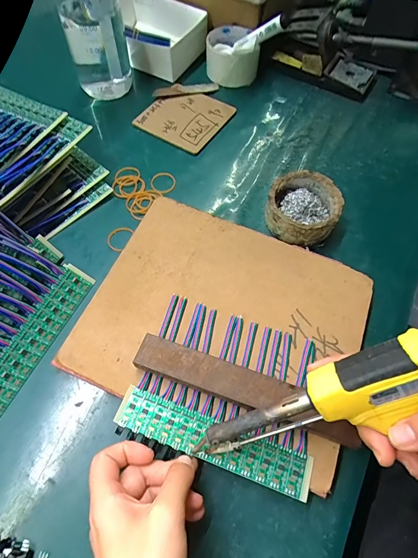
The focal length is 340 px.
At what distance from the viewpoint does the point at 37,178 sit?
1.208 ft

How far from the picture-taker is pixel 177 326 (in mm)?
326

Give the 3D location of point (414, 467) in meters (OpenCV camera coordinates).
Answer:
(0.133, 0.122, 0.217)

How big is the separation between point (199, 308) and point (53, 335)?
0.488 ft

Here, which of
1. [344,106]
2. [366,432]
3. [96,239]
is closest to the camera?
[366,432]

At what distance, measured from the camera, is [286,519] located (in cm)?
26.8

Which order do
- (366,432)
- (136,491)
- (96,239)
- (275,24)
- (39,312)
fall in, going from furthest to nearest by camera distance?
1. (275,24)
2. (96,239)
3. (39,312)
4. (136,491)
5. (366,432)

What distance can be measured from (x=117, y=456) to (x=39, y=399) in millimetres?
103

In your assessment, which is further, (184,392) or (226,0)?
(226,0)

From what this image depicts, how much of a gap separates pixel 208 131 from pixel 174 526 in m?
0.464

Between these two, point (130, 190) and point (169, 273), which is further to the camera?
point (130, 190)

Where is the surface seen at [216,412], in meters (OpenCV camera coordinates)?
(0.007, 0.115, 0.289)

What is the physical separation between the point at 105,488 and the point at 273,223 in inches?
11.77

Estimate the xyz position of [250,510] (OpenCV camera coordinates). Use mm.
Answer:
(33, 187, 272)

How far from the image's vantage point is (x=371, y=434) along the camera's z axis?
0.222 metres

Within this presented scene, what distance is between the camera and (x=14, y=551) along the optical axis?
0.830 ft

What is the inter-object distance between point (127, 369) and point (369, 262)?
11.14 inches

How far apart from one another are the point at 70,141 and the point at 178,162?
0.138 m

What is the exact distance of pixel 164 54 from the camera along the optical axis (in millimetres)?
513

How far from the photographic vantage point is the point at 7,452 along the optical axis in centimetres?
29.0

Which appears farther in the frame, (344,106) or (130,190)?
(344,106)

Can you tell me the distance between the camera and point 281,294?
0.344m

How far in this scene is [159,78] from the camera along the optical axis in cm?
55.7
